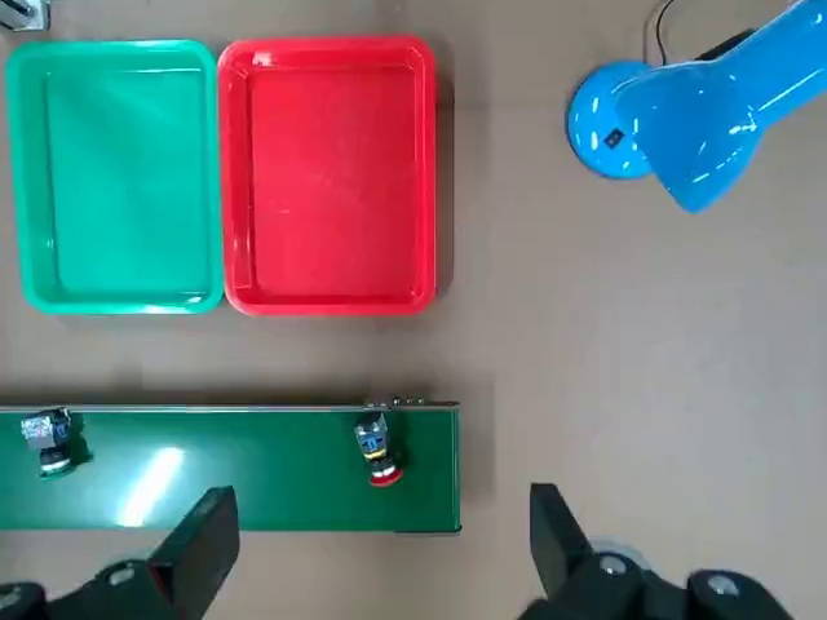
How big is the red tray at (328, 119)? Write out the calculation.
True size ~ 32.9 cm
Opposite edges: (326, 38), (329, 313)
Size in the image = sqrt((329 - 326)**2 + (313 - 38)**2) = 275 px
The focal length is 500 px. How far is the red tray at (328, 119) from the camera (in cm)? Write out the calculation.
Depth = focal length * true size / size in the image = 500 * 32.9 / 275 = 59.8 cm
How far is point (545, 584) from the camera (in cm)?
12.1
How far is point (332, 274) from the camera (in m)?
0.64
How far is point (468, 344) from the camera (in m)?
0.65
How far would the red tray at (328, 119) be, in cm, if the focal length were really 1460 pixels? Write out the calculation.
Depth = focal length * true size / size in the image = 1460 * 32.9 / 275 = 174.7 cm
